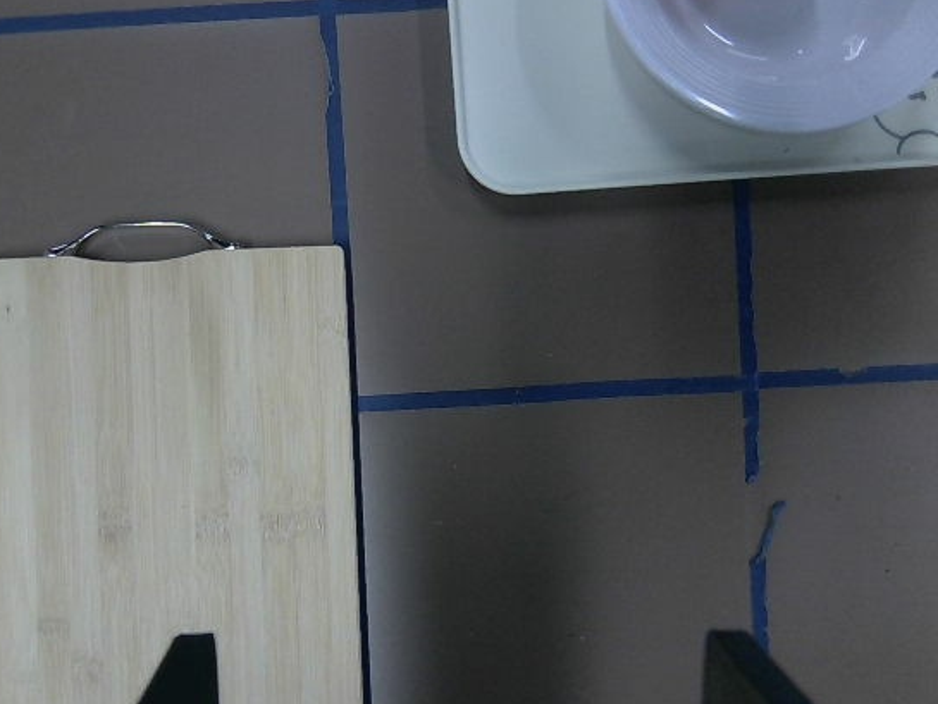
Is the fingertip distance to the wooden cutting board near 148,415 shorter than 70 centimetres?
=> yes
